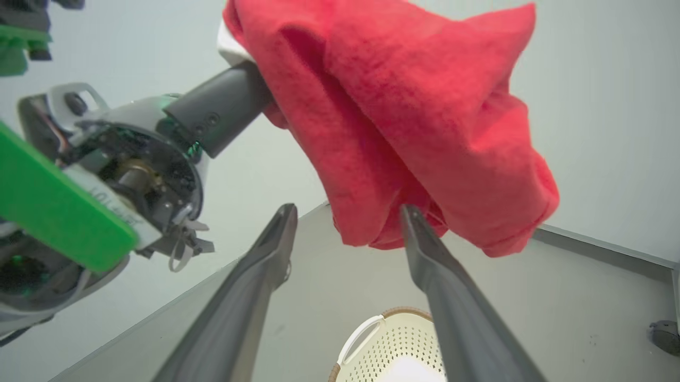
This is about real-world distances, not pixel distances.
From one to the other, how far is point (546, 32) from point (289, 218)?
27.97 inches

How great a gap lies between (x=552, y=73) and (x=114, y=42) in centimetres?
89.8

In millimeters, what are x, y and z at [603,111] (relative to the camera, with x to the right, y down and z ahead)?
(553, -168, 516)

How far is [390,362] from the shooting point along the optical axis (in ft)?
1.757

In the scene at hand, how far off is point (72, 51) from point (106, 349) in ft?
2.310

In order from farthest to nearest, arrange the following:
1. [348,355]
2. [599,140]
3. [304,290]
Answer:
[304,290] → [599,140] → [348,355]

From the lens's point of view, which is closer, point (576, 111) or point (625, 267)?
point (576, 111)

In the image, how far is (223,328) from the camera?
6.1cm

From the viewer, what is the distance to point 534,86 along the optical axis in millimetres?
580

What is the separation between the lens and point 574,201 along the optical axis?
625 millimetres

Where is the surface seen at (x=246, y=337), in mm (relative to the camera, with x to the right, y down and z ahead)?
(-23, 36, 64)

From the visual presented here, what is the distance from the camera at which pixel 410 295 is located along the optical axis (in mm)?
680

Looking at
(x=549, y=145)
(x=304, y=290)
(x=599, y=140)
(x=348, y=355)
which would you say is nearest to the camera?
(x=348, y=355)

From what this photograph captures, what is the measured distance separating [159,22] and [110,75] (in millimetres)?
149

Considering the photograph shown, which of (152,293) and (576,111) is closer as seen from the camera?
(576,111)

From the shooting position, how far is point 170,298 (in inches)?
28.65

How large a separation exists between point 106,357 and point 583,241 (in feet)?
4.095

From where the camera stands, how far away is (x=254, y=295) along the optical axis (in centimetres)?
7.1

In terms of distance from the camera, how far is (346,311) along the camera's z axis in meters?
0.673

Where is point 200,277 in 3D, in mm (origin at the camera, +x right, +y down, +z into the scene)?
(-408, 256, 768)

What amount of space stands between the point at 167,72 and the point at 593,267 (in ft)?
3.792

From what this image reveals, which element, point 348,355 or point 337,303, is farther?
point 337,303

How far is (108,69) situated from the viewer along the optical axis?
483mm
